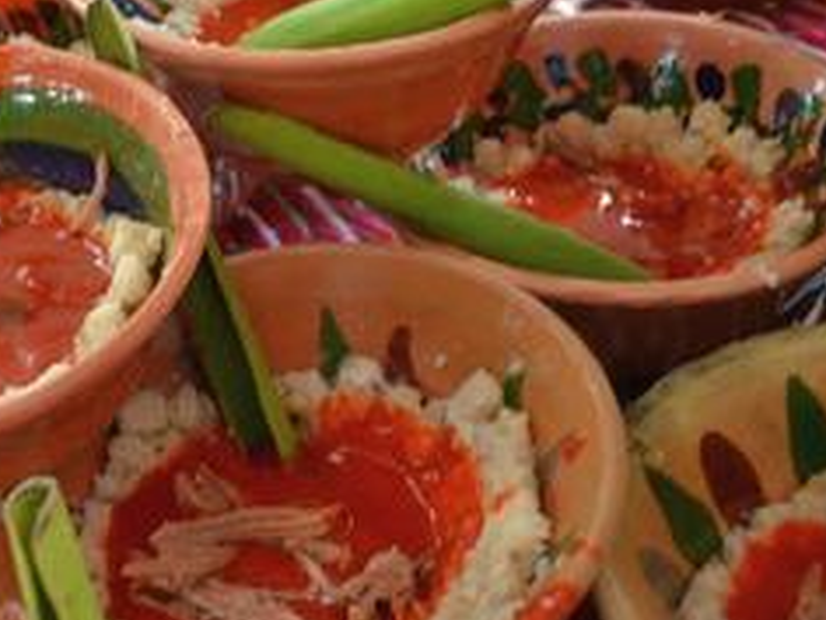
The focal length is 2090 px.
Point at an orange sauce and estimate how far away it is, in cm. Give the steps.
Pixel: (323, 471)
Opposite edges: (106, 544), (477, 485)
Size in pixels = √((477 − 106)² + (544 − 485)²) = 376 px
Real size ≈ 9.7 cm
Depth = focal length × real size / size in pixels = 2090 × 9.7 / 376 = 53.9 cm
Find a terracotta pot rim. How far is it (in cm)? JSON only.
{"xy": [1, 404], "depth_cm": 45.8}
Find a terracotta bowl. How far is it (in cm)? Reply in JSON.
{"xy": [435, 366], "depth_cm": 55.5}
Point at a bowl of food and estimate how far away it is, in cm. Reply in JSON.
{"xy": [351, 520], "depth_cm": 53.3}
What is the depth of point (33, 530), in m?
0.40
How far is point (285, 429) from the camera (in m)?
0.55
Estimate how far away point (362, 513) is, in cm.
53.5
